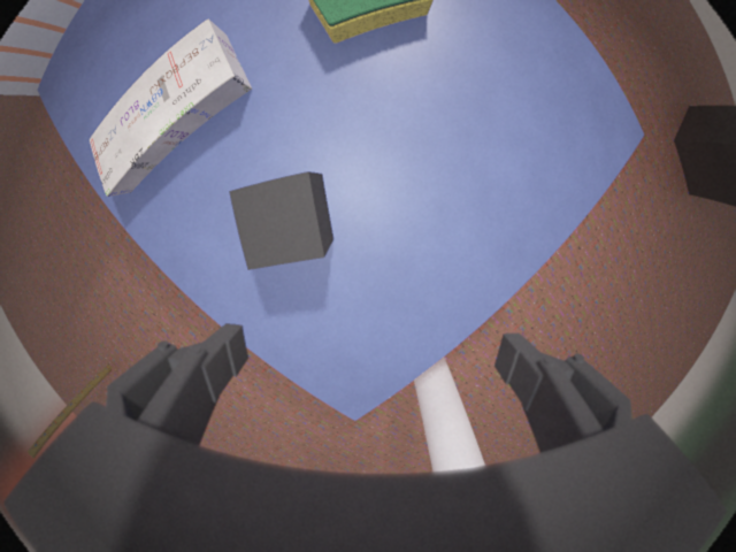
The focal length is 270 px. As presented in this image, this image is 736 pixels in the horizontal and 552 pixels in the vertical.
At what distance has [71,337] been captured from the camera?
1292mm

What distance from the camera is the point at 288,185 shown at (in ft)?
0.52

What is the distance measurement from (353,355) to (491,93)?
11.24 inches

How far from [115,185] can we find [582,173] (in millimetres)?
463

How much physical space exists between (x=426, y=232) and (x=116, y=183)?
0.30 m

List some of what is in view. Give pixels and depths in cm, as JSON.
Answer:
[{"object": "block", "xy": [283, 220], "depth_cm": 16.7}, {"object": "box", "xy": [167, 107], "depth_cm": 14.9}]

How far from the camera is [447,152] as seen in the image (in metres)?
0.20

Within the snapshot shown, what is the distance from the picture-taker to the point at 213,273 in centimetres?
23.9

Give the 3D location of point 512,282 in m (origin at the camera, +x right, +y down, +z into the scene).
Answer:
(0.144, 0.006, 0.244)

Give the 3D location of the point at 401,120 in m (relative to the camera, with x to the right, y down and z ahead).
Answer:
(0.028, -0.127, 0.195)

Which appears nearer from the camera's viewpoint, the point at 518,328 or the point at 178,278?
the point at 178,278

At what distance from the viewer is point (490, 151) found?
0.20 metres

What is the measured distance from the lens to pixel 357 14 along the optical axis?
0.13 meters

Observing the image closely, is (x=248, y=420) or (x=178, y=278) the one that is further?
(x=248, y=420)

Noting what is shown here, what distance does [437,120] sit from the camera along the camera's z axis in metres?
0.20

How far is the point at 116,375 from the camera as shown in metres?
1.39

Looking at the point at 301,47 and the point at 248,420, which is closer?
the point at 301,47

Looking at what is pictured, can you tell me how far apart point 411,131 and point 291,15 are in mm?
161
